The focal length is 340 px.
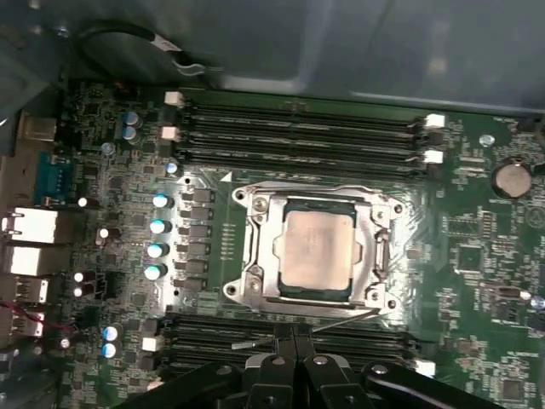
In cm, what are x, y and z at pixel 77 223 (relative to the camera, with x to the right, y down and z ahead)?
(-11.0, 0.9, 19.1)

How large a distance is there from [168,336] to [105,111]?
5.43 inches

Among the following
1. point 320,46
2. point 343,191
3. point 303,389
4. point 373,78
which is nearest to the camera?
point 303,389

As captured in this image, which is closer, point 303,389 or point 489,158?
point 303,389

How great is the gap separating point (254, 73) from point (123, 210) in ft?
0.363

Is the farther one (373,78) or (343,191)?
(343,191)

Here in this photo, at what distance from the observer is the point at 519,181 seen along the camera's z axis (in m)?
0.197

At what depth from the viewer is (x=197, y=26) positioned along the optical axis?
151mm

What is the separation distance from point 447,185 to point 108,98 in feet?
0.694

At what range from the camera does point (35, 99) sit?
0.181 metres

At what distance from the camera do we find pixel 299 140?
203 mm

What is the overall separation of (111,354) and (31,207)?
90 millimetres

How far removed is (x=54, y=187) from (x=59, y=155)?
2.1cm

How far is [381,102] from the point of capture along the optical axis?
20.4 cm

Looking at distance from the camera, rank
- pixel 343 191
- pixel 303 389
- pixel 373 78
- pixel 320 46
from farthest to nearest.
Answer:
pixel 343 191 → pixel 373 78 → pixel 320 46 → pixel 303 389

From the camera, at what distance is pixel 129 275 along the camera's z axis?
0.646 ft

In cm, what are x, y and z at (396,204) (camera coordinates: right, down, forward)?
(7.5, -0.2, 20.0)

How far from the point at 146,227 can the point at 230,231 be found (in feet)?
0.162

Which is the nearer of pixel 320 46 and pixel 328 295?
pixel 320 46

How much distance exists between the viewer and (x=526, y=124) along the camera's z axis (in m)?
0.202

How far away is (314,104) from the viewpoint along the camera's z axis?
204 mm

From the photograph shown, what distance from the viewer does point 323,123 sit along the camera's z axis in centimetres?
20.1

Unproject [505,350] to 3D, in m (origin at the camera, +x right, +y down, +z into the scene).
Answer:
(0.138, 0.084, 0.196)
